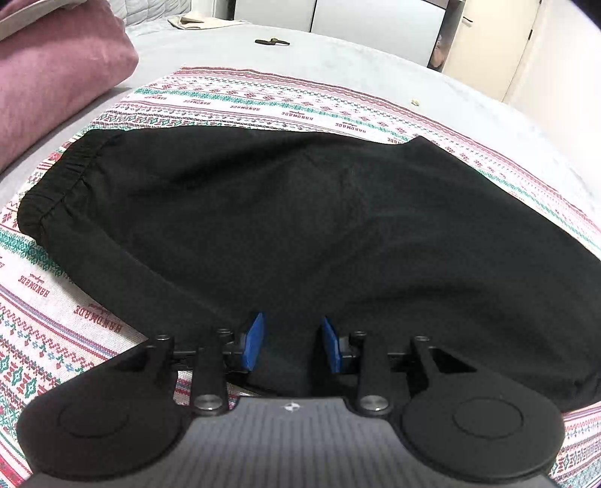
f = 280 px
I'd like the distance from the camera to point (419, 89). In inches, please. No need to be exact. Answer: 23 in
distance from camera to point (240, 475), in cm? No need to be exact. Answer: 4 cm
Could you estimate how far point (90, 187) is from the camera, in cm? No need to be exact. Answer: 17 cm
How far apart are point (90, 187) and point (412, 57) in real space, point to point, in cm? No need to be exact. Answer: 208 cm
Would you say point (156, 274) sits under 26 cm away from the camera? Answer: yes
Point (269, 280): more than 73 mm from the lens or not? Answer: yes
